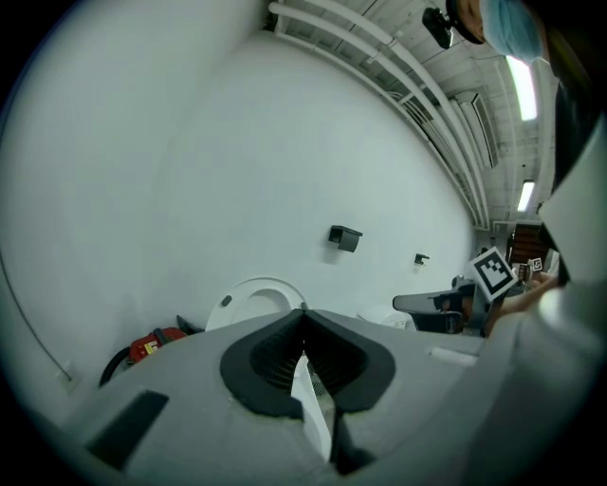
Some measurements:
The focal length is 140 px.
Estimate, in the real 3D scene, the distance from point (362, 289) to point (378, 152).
115 cm.
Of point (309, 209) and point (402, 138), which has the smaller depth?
Point (309, 209).
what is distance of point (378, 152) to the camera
102 cm.
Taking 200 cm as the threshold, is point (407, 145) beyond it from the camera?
Nope.
